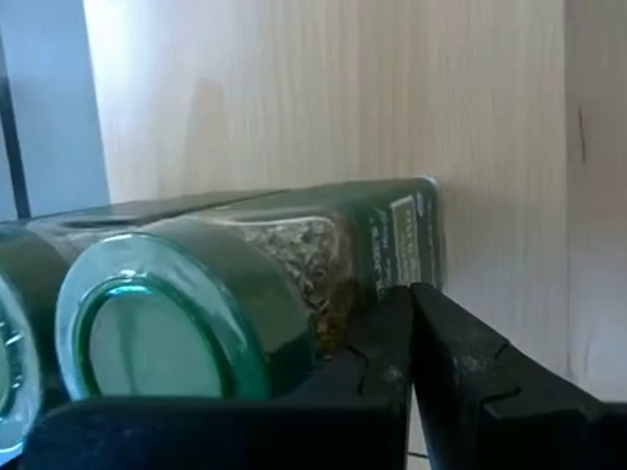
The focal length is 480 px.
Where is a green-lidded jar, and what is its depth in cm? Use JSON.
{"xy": [182, 314], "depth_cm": 7.3}
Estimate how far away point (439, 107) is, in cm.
15.4
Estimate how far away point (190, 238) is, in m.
0.076
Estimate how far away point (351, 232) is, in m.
0.099
